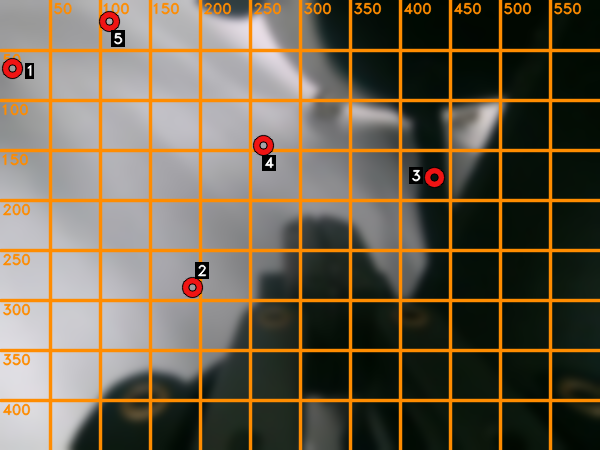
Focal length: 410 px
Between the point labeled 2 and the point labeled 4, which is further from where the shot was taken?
the point labeled 4
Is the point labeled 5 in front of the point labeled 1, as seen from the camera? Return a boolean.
false
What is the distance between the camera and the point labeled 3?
about 14.0 cm
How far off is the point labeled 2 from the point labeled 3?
about 8.7 cm
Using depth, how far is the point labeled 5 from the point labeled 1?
about 4.7 cm
